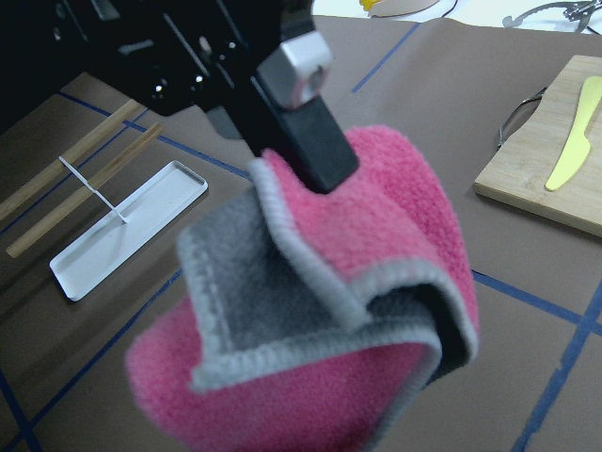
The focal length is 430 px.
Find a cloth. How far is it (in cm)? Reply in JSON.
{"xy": [331, 303], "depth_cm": 10.0}
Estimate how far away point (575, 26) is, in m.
0.725
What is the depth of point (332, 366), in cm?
13.5
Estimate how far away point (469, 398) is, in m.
0.345
